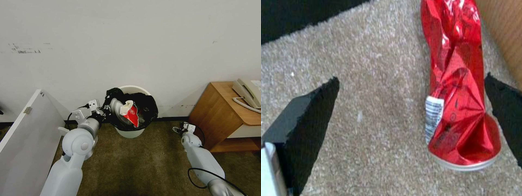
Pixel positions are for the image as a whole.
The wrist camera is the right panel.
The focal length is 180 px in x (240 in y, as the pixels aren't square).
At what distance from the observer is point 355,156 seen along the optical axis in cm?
18.0

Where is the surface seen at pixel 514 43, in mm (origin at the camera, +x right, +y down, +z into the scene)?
(127, -42, 175)

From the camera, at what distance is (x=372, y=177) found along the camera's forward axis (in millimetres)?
174

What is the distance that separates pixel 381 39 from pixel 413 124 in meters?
0.087

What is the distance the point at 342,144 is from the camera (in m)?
0.184

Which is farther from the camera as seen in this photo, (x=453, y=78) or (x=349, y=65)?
(x=349, y=65)

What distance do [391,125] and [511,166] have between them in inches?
4.74

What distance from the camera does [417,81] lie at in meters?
0.197

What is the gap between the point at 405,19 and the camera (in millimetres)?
219

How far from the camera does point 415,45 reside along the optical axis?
8.23 inches

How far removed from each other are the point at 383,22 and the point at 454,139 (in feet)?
0.465

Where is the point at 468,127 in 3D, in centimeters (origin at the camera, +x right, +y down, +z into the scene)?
(5.7, 1.6, 13.0)

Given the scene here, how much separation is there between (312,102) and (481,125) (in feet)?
0.379

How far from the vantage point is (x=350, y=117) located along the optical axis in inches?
7.51

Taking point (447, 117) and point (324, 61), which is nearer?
point (447, 117)

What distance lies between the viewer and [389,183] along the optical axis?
0.564ft
